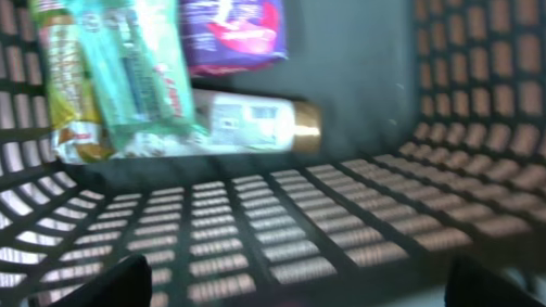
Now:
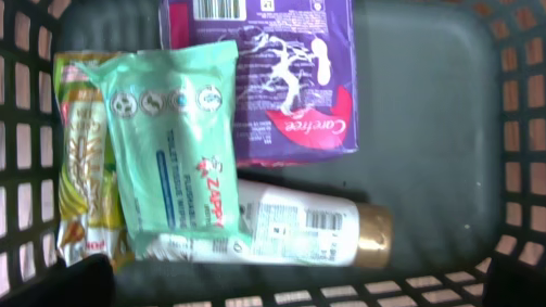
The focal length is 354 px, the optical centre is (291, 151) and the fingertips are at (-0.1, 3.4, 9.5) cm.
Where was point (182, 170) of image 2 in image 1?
[143, 73]
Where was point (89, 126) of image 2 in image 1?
[66, 43]
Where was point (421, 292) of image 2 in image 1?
[354, 170]
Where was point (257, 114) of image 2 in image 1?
[199, 27]
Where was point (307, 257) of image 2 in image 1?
[255, 143]
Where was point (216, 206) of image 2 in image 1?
[174, 101]
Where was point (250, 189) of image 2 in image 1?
[204, 94]
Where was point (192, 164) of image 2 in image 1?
[151, 67]
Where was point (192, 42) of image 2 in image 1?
out of view
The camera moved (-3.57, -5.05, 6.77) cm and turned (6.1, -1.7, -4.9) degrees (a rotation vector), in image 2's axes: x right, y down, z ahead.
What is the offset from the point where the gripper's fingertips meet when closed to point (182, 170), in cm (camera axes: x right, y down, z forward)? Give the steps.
In image 1: (143, 73)
Lens distortion: small
Without the rotation = (143, 73) rotated by (-6.1, 1.7, 4.9) degrees = (163, 101)
Parallax in y = 101 - 170 = -69 px
Pixels from centre = 101 - 151 = -50 px
Depth = (focal length × move down - pixels from centre × move ahead) / parallax = (354 × (-5.05) - (-50) × 6.77) / (-69) = (-1787.7 - (-338.5)) / (-69) = -1449.2 / (-69) = 21.0 cm
Right of the camera = (x - centre x) × depth / focal length = (182 - 291) × 21.0 / 354 = -6.5 cm
Down from the camera = (y - centre y) × depth / focal length = (170 - 151) × 21.0 / 354 = 1.1 cm
From the fingertips = (right, down, depth) - fingertips = (-6.5, 1.1, 21.0) - (-0.1, 3.4, 9.5) = (-6.4, -2.3, 11.5) cm
Is that point where the fingertips would close? no
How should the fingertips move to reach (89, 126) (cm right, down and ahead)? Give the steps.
In image 1: (66, 43)
Lens distortion: small
Without the rotation = (66, 43) rotated by (-6.1, 1.7, 4.9) degrees = (95, 67)
Parallax in y = 67 - 126 = -59 px
Pixels from centre = 67 - 151 = -84 px
Depth = (focal length × move down - pixels from centre × move ahead) / parallax = (354 × (-5.05) - (-84) × 6.77) / (-59) = (-1787.7 - (-568.68)) / (-59) = -1219.02 / (-59) = 20.7 cm
Right of the camera = (x - centre x) × depth / focal length = (89 - 291) × 20.7 / 354 = -11.8 cm
Down from the camera = (y - centre y) × depth / focal length = (126 - 151) × 20.7 / 354 = -1.5 cm
From the fingertips = (right, down, depth) - fingertips = (-11.8, -1.5, 20.7) - (-0.1, 3.4, 9.5) = (-11.7, -4.9, 11.2) cm
Is that point where the fingertips would close? no
